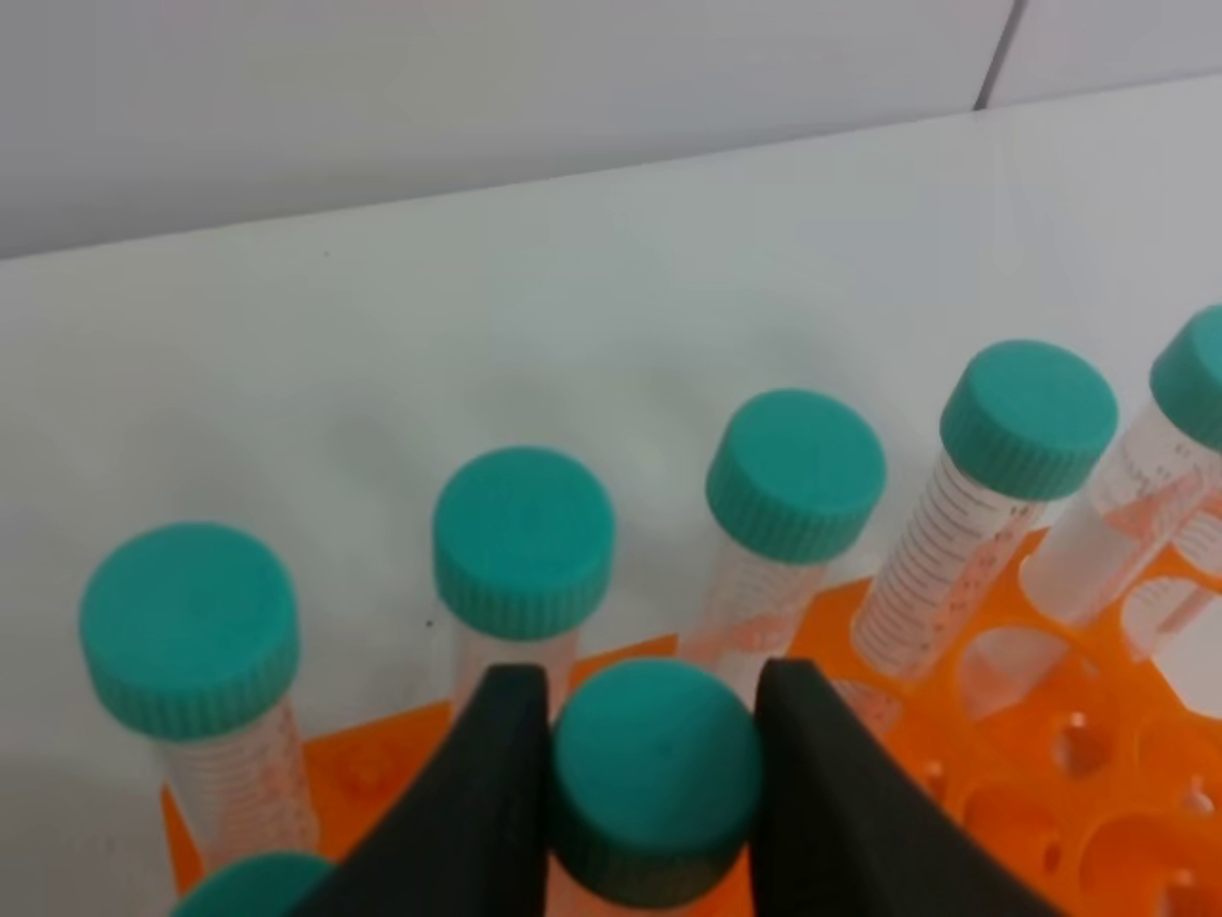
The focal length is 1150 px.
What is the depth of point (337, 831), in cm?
15.5
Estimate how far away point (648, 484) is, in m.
0.285
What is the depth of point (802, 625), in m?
0.187
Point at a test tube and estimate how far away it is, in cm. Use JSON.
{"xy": [653, 812], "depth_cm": 10.2}
